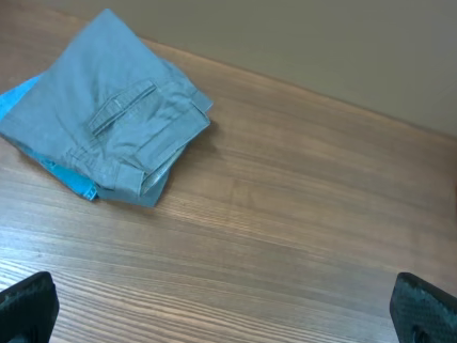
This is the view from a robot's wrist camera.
- Would you mind estimating how wide the cloth at (109, 117) is?
- 231 mm
